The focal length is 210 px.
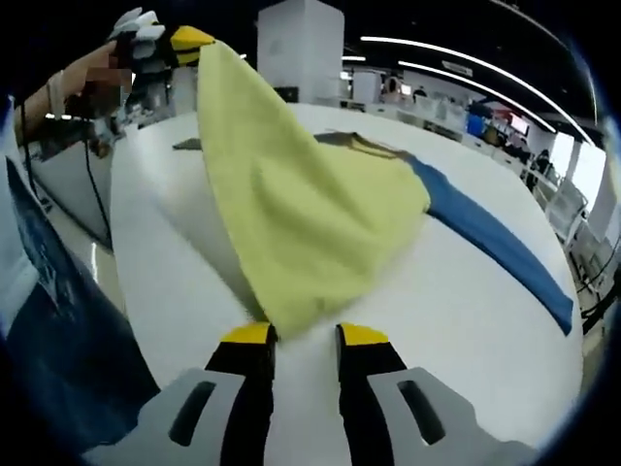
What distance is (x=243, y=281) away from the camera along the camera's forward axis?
148mm

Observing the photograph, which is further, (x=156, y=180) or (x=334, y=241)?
(x=156, y=180)

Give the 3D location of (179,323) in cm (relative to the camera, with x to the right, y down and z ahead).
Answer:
(-8.9, 6.3, 11.4)

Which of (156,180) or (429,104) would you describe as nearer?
(156,180)

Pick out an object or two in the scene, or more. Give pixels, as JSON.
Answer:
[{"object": "shirt", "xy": [320, 214]}, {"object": "blue sleeve", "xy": [494, 238]}]

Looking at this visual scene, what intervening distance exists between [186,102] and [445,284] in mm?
7430

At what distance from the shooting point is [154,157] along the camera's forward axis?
0.415 metres

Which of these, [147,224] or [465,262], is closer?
[465,262]

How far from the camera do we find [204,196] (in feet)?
0.788

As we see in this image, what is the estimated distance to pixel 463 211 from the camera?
23.3 centimetres

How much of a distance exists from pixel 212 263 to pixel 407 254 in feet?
0.565

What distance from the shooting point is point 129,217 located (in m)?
0.208

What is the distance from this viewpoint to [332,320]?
0.125m

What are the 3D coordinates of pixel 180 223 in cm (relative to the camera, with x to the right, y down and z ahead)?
(-13.8, -1.1, 19.8)

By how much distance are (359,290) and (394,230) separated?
0.257 ft

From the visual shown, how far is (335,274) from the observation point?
14.4 centimetres

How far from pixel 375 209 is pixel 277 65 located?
3396 millimetres

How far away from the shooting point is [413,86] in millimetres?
4617
